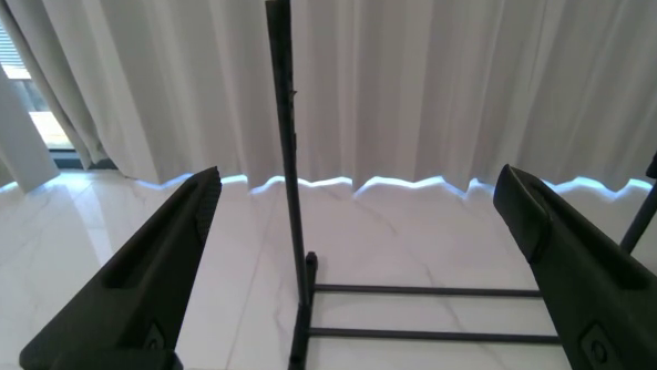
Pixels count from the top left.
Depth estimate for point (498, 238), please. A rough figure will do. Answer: I'd say 1199 mm.
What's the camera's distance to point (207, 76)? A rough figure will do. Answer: Maybe 1271 mm.
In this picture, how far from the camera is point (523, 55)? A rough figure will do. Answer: I'd say 1183 mm.
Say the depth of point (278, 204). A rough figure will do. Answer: It's 1380 mm away.
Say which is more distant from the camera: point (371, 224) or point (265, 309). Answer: Point (371, 224).
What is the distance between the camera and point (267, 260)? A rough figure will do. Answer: Roughly 1132 mm from the viewpoint.
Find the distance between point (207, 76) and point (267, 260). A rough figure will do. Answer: It comes to 680 mm.
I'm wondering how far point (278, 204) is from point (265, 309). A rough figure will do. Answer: Just about 485 mm.
